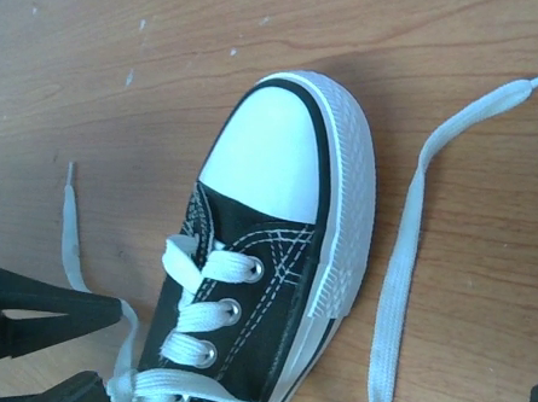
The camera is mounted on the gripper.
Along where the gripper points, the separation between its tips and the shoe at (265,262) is 7 cm.
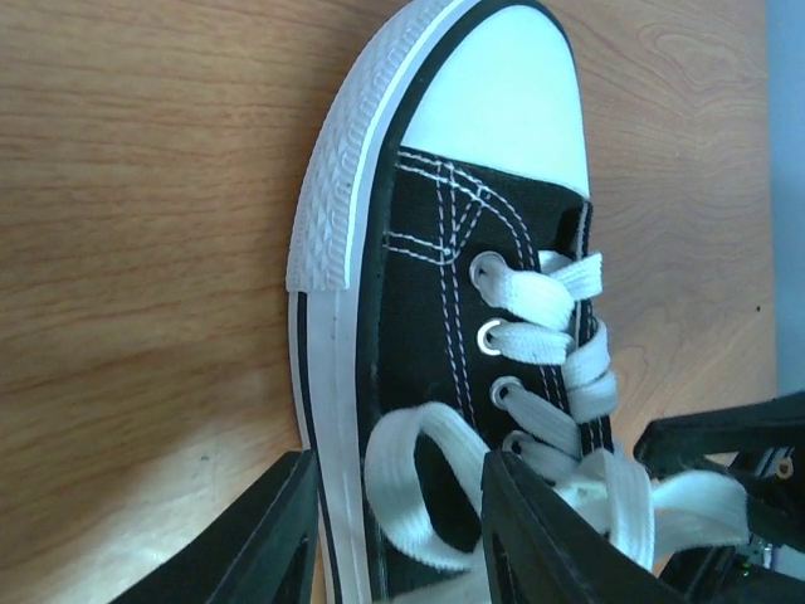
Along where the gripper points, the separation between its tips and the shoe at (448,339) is 3 cm.
